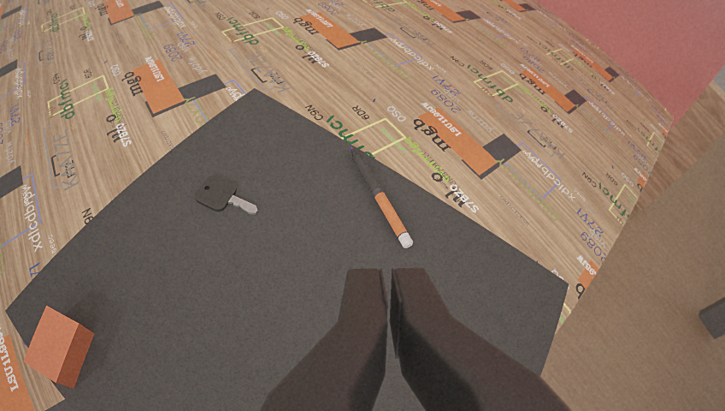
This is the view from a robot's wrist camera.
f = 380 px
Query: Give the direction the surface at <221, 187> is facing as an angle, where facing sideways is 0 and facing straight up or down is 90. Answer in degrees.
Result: 90
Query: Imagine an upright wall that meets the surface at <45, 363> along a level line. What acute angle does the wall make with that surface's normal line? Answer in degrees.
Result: 0
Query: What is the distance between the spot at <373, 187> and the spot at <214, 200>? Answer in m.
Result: 0.116
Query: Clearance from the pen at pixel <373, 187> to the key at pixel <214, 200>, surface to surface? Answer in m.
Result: 0.084
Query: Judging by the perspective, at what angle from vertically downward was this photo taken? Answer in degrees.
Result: 36
